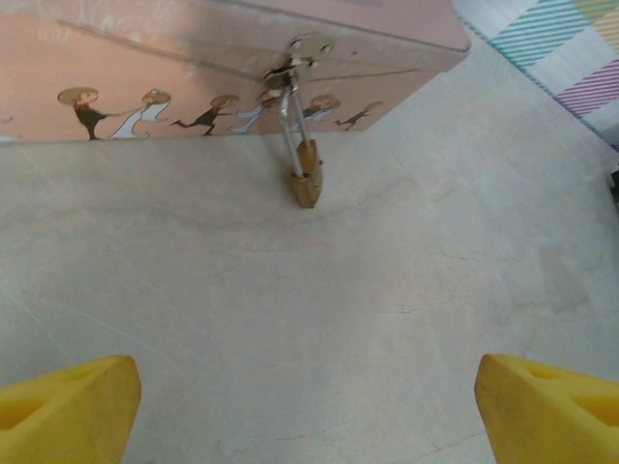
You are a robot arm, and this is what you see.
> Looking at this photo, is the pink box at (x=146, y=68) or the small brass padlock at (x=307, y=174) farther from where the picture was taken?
The more distant is the small brass padlock.
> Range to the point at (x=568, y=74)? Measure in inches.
Estimated at 21.9 in.
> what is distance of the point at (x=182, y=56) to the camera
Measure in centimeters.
The camera is 13.4 cm from the point at (x=182, y=56).
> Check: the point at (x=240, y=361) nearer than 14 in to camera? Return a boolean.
True
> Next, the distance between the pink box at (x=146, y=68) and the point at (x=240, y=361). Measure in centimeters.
Looks like 12.6 cm.
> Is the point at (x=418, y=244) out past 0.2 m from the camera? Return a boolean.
True
